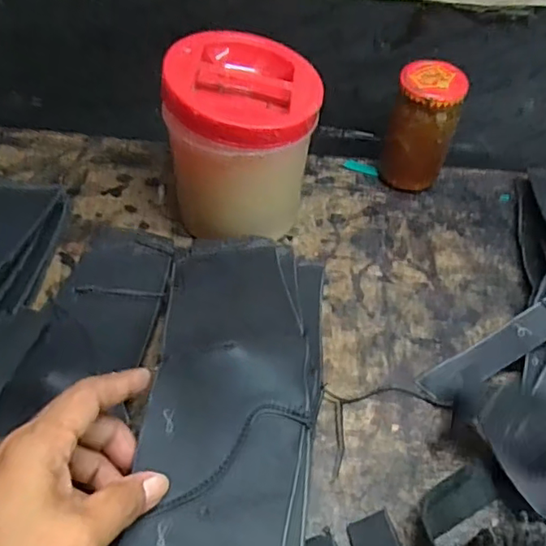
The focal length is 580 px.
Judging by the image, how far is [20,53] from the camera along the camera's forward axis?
60.7cm

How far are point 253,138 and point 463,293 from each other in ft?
0.736

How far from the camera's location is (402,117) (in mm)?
519

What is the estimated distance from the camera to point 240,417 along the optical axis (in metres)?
0.305

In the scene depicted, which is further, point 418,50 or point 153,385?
point 418,50

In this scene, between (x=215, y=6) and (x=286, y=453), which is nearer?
(x=286, y=453)

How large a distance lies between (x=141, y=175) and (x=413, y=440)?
354 millimetres

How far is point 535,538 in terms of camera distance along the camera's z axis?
325mm

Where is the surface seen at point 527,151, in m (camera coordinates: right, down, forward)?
(0.277, -0.132, 0.626)

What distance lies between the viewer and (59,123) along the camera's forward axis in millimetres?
647

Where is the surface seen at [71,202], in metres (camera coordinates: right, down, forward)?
(-0.189, -0.066, 0.542)

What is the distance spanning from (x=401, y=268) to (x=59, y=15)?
0.423 metres

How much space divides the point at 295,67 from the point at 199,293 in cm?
20.6

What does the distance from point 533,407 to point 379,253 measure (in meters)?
0.268

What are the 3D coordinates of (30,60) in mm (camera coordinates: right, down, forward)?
(-257, -226, 611)

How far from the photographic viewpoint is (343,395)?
419 mm

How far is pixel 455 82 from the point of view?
0.508 meters

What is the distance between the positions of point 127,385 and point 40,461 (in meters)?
0.065

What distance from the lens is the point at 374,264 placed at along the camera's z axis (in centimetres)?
51.0

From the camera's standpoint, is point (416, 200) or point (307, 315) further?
point (416, 200)

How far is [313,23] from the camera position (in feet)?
1.786

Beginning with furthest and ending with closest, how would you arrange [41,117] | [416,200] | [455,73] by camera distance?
[41,117] → [416,200] → [455,73]

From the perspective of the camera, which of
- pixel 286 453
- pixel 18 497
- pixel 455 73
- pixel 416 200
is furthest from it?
pixel 416 200
